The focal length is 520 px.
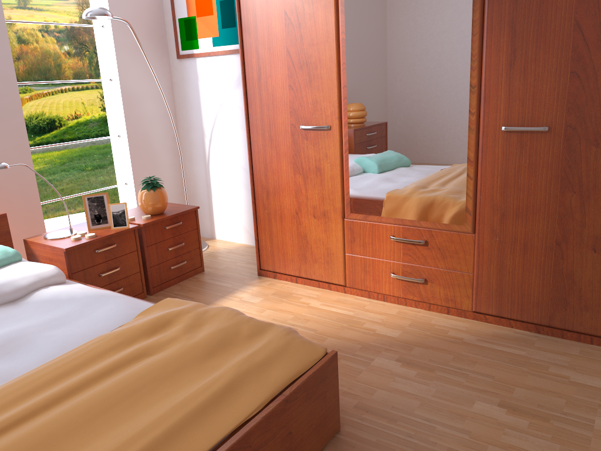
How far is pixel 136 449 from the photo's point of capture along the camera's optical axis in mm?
1225

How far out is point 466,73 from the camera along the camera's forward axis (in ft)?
7.24

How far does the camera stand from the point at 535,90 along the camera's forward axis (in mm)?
2081

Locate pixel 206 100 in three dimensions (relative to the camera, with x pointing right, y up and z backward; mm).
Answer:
(-668, 884, -3691)

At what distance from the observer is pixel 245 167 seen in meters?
3.64

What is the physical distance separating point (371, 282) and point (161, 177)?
6.21 ft

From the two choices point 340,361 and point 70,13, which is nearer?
point 340,361

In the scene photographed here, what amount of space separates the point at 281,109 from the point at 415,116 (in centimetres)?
76

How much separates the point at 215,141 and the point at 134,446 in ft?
9.05

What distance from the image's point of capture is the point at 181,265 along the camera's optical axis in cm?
316

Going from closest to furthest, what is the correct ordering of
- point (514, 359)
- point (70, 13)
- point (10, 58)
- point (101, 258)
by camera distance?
1. point (514, 359)
2. point (101, 258)
3. point (10, 58)
4. point (70, 13)

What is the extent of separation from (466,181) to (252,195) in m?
1.26

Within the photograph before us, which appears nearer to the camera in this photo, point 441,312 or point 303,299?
point 441,312

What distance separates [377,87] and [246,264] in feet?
4.92

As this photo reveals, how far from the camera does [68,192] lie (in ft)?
16.9

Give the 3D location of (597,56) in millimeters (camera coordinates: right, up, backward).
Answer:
(1103, 627, -1935)

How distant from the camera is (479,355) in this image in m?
2.17

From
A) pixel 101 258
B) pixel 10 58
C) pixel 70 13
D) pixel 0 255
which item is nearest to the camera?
pixel 0 255

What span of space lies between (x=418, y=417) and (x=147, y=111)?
9.21ft

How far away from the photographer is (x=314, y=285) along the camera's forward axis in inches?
117

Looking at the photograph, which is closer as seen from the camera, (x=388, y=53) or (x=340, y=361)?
(x=340, y=361)

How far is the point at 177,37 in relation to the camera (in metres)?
3.67

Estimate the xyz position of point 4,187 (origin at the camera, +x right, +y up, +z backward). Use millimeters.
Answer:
(-1661, 212, -2919)
